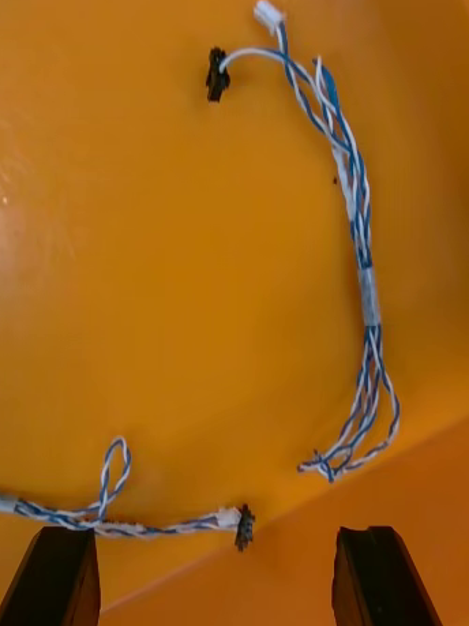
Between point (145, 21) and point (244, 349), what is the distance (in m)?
0.104

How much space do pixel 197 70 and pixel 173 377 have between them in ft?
0.318

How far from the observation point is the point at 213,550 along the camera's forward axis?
20.7 cm

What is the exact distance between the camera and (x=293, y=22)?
148mm

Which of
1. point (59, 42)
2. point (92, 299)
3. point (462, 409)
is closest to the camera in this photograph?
point (59, 42)

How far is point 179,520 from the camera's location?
20.1 centimetres

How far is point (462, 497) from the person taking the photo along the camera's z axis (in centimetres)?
17.3

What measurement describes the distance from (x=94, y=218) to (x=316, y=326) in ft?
0.260

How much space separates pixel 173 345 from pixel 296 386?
44mm

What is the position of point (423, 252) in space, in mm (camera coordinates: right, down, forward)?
(60, -19, 173)

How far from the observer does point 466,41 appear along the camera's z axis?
0.500 ft

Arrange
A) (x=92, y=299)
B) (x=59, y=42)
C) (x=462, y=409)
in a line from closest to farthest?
(x=59, y=42) → (x=92, y=299) → (x=462, y=409)

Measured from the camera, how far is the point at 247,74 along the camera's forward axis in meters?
0.152

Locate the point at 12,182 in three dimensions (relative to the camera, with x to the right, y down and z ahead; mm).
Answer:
(-67, -40, 158)

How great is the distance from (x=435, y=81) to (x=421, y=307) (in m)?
0.070

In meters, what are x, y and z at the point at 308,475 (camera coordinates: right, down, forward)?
(0.027, 0.058, 0.198)

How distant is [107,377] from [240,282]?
0.181ft

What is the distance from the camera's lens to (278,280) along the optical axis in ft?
0.567

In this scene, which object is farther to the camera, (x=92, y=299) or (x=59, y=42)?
(x=92, y=299)

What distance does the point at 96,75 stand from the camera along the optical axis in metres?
0.149

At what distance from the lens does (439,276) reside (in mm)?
176

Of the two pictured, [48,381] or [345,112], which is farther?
[48,381]
